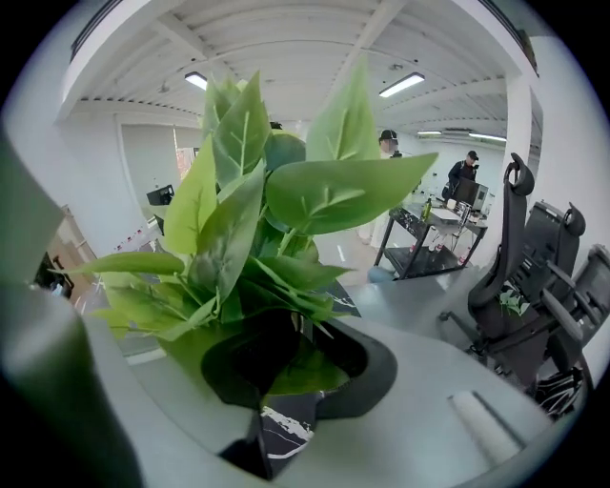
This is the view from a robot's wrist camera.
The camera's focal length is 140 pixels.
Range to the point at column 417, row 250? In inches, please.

37.4 in

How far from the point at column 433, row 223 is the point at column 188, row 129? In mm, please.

5859 mm

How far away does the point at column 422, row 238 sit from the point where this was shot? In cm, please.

89.0 cm

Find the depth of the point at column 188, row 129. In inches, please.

115.2 in

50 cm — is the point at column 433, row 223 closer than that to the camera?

no

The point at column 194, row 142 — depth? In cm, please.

338.2 cm

